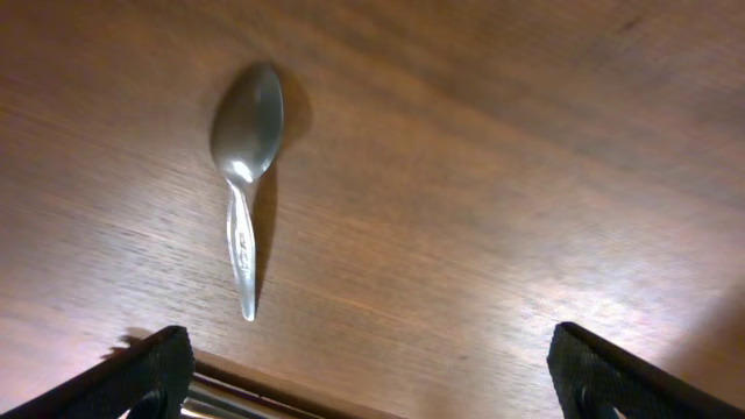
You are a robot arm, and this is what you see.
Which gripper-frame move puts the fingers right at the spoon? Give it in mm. Left: 44 millimeters; up: 41 millimeters; forward: 66 millimeters
